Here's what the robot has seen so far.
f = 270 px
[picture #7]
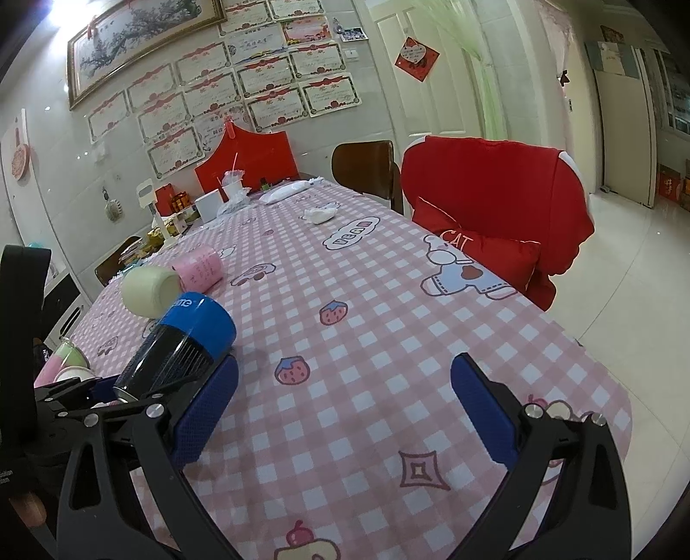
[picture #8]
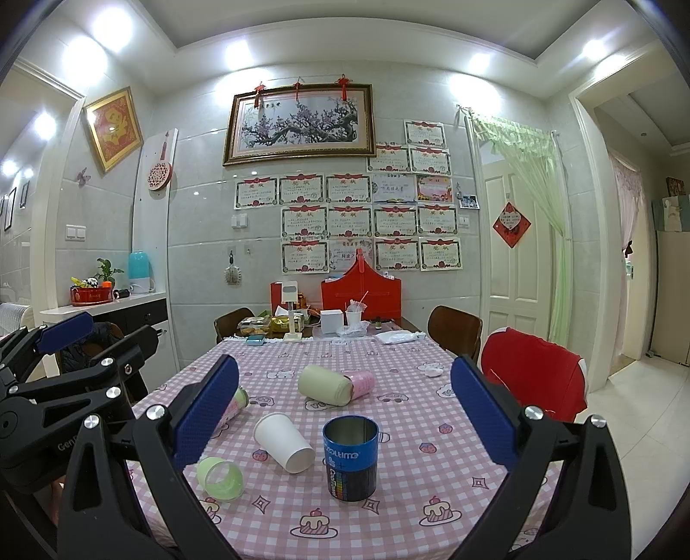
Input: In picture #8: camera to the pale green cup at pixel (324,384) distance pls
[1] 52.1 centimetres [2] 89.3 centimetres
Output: 1
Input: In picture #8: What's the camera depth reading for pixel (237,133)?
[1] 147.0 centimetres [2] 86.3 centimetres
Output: 1
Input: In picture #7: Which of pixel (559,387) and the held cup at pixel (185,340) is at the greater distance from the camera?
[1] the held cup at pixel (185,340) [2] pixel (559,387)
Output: 1
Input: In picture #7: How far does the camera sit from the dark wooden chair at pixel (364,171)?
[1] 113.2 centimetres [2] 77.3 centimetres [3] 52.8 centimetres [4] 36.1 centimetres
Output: 2
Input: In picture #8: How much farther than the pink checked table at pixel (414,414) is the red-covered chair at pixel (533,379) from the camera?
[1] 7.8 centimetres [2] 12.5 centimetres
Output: 1
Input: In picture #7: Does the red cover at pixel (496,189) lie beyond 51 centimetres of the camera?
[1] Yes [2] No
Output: 2
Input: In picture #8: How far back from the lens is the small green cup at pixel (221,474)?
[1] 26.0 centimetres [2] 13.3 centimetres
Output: 1
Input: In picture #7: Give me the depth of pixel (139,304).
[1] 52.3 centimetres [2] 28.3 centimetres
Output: 2
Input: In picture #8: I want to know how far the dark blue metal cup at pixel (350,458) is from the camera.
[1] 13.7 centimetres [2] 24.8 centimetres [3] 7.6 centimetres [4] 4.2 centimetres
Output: 2
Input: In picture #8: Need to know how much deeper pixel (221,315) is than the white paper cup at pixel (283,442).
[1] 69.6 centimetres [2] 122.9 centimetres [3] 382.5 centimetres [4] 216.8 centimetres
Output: 2
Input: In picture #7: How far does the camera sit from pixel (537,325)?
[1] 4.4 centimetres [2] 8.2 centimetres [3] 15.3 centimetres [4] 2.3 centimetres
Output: 3
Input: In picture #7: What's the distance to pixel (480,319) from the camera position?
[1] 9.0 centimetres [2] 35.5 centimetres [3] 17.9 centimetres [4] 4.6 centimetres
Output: 3
